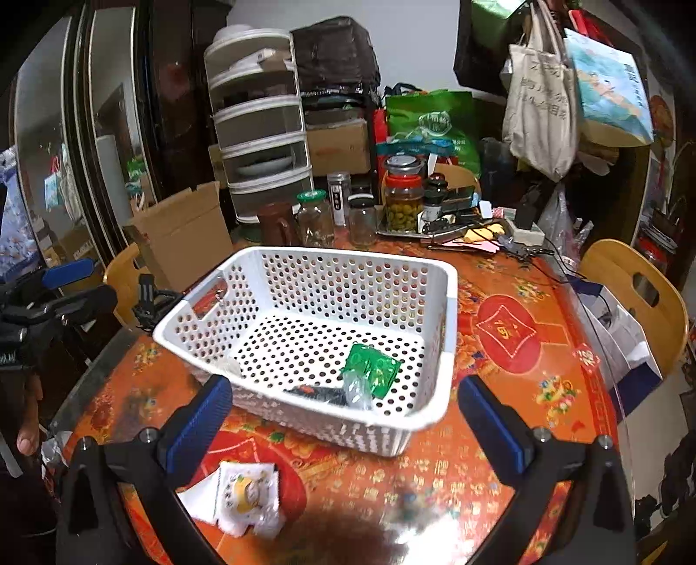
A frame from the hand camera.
Tell me if the white perforated basket at pixel (348, 254) is nearer to the camera than 20 cm. Write 1 for yes and 0 for no. -> 0
Based on this photo, what's the distance between the green packet at pixel (373, 363) and the tiered storage rack at pixel (260, 130) in centimeters? Round it. -> 63 cm
how far away is the green packet at pixel (373, 363) from the camera in this shot
Give it in centimeters. Round it. -> 33 cm
